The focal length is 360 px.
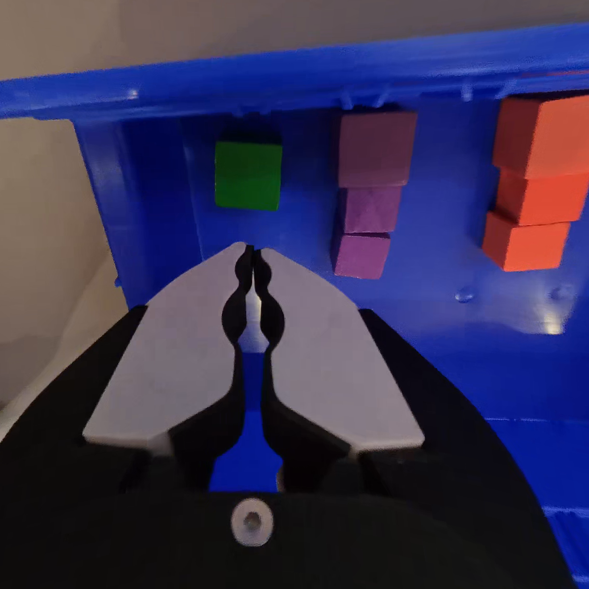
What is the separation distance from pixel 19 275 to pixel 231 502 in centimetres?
19.6

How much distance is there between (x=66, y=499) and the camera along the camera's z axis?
5.4 centimetres

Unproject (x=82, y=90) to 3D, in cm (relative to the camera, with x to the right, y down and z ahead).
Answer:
(-3.3, -3.2, 5.0)

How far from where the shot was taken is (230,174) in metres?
0.132

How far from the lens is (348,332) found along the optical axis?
0.300ft

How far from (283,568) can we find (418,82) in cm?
7.2

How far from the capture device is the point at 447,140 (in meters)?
0.148

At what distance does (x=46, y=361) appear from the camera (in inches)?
8.55

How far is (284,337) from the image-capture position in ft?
0.287

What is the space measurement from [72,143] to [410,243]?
15.9cm

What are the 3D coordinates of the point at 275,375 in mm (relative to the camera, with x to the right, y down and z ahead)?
(-5, 17, 78)

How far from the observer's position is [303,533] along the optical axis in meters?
0.052

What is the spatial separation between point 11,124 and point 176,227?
88mm

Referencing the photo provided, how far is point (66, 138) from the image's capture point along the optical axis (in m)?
0.143

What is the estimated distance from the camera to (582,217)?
0.168m

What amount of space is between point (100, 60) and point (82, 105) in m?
0.106

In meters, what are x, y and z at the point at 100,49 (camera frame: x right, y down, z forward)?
(-0.076, -0.096, 0.126)
